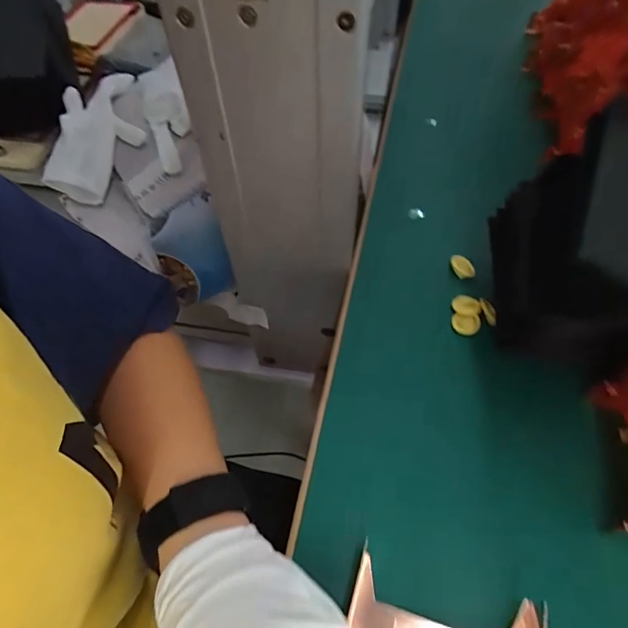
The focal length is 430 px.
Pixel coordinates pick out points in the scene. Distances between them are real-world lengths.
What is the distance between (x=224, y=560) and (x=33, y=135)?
0.447 meters

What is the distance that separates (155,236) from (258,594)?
10.76 inches

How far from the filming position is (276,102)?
0.978 ft

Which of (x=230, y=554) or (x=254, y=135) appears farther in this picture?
(x=254, y=135)

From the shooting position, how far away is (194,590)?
0.204m

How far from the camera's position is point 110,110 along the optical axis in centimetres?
46.2

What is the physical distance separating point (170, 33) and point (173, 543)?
0.267m

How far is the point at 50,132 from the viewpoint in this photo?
448mm

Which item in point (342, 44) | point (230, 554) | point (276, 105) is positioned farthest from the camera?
point (342, 44)

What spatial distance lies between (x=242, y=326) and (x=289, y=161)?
0.209m

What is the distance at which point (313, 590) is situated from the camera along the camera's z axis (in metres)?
0.205

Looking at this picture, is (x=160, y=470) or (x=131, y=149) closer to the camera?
(x=160, y=470)

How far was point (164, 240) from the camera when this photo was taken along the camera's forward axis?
0.362m

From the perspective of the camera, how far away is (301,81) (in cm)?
24.4

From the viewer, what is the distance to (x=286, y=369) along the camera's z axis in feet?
1.701

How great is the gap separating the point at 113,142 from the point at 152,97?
66 millimetres

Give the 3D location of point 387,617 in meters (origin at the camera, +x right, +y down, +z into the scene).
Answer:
(0.037, 0.154, 0.221)

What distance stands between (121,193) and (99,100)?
0.315 ft

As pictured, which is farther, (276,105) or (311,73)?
(276,105)

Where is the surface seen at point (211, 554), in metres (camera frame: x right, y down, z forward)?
(-0.051, 0.121, 0.218)

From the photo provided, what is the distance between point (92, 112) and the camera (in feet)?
1.490

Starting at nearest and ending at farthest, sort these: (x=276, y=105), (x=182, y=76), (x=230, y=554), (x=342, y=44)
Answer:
(x=230, y=554) → (x=182, y=76) → (x=276, y=105) → (x=342, y=44)

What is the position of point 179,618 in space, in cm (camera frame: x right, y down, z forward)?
(-6.0, 13.7, 19.5)
